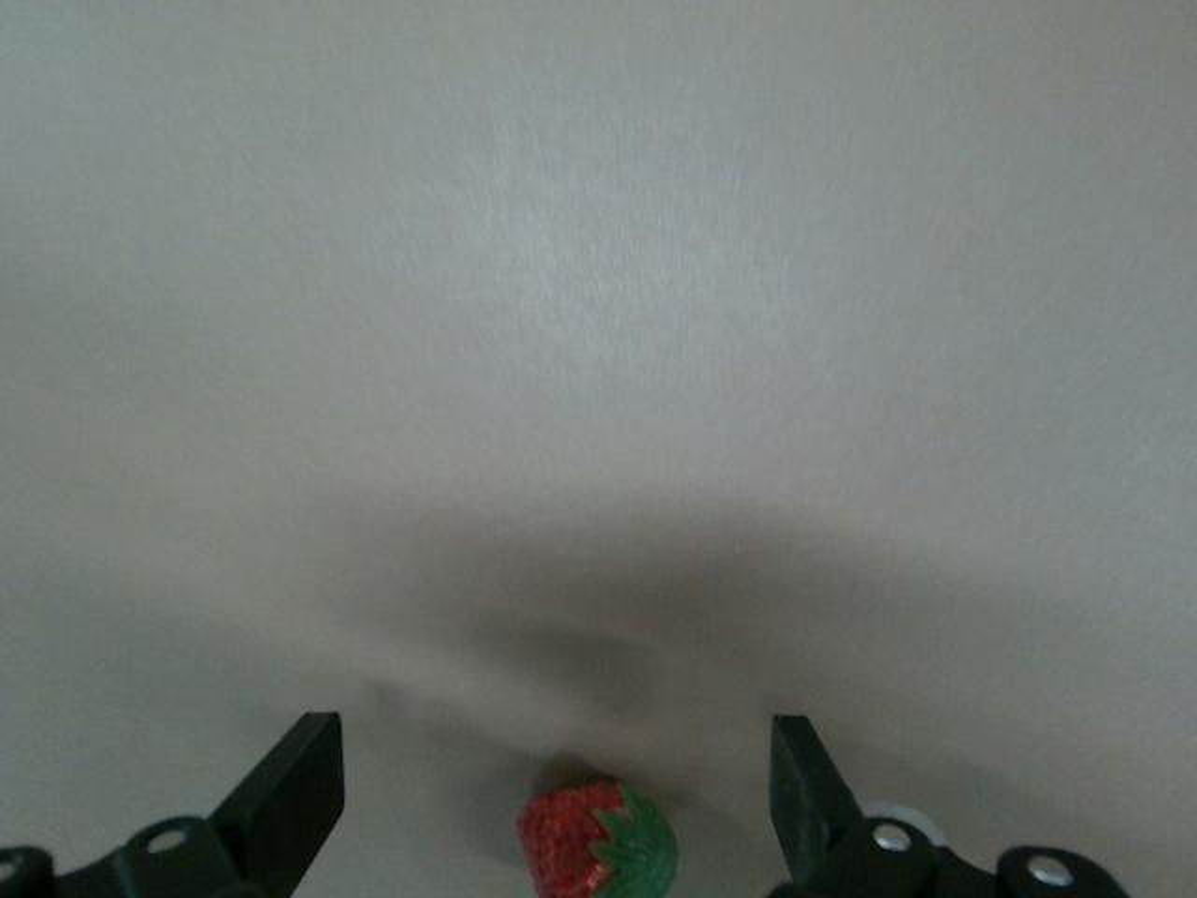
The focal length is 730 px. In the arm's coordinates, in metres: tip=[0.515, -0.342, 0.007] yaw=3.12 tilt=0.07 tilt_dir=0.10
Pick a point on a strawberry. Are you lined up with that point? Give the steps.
Strawberry: at (599, 842)
Going straight down, the gripper lands at: (566, 705)
Offset right in the image ≈ 0.009 m
Offset up in the image ≈ -0.020 m
Image right, in the arm's axes = (cos(yaw), sin(yaw)) = (cos(3.12), sin(3.12)) = (-1.000, 0.022)
Image up, in the arm's axes = (-sin(yaw), cos(yaw)) = (-0.022, -1.000)
Move = offset right × image right + offset up × image up = 0.009 × (-1.000, 0.022) + (-0.020) × (-0.022, -1.000) = (-0.009, 0.020) m
New position = tip + move = (0.515, -0.342) + (-0.009, 0.020) = (0.506, -0.322) m
Length of the move = √((-0.009)² + 0.020²) = 0.022 m
Lined up (within 0.02 m)? 0.022 ≥ 0.02, so no
